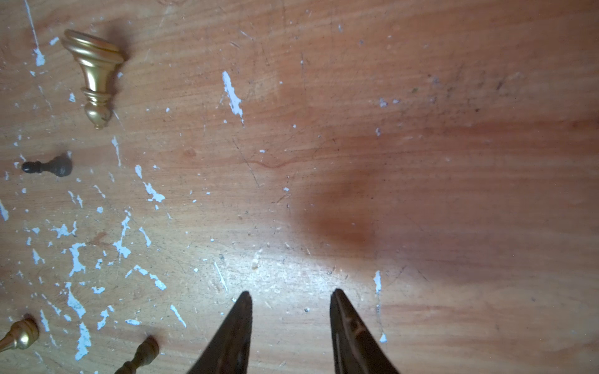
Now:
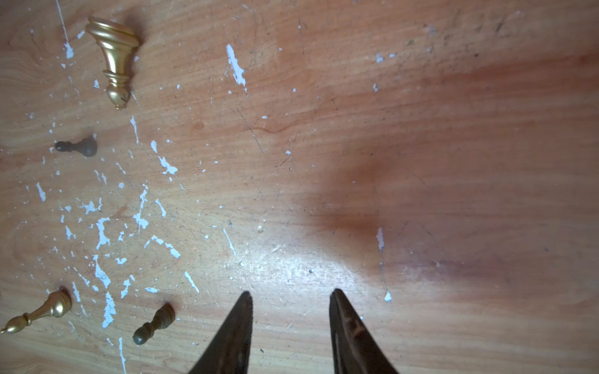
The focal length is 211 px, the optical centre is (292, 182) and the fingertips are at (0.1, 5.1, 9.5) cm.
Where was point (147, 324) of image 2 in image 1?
[129, 363]
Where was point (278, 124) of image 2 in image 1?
[276, 159]
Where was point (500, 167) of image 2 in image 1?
[495, 219]
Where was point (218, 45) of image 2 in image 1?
[214, 71]
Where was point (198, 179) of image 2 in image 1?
[188, 210]
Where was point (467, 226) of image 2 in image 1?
[461, 274]
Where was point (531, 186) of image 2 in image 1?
[522, 240]
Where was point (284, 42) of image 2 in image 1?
[285, 76]
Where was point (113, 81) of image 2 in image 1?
[93, 100]
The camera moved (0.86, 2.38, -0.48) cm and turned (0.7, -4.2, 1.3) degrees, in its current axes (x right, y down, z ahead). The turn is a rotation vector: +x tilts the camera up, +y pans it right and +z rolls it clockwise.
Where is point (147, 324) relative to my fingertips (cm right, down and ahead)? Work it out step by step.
Same point in image 1: (129, 363)
Lens distortion: small
Corrected for the turn = (129, 363) rotated by (-0.7, 4.2, -1.3) degrees = (155, 361)
Shift in y = 361 - 324 = 37 px
Pixels from centre = 361 - 182 = 179 px
Depth = (focal length * move down - pixels from centre * move ahead) / shift = (211 * 2.38 - 179 * (-0.48)) / 37 = (502.18 - (-85.92)) / 37 = 588.1 / 37 = 15.9 cm
Right of the camera ≈ -11.0 cm
Down from the camera ≈ 10.0 cm
From the fingertips = (right, down, depth) - fingertips = (-11.0, 10.0, 15.9) - (0.1, 5.1, 9.5) = (-11.1, 4.9, 6.4) cm
Between the fingers? no
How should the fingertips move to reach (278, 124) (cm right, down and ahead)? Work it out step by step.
Same point in image 1: (276, 159)
Lens distortion: small
Corrected for the turn = (276, 159) rotated by (-0.7, 4.2, -1.3) degrees = (291, 162)
Shift in y = 162 - 124 = 38 px
Pixels from centre = 162 - 182 = -20 px
Depth = (focal length * move down - pixels from centre * move ahead) / shift = (211 * 2.38 - (-20) * (-0.48)) / 38 = (502.18 - 9.6) / 38 = 492.58 / 38 = 13.0 cm
Right of the camera ≈ -0.9 cm
Down from the camera ≈ -3.3 cm
From the fingertips = (right, down, depth) - fingertips = (-0.9, -3.3, 13.0) - (0.1, 5.1, 9.5) = (-1.0, -8.4, 3.5) cm
Between the fingers? no
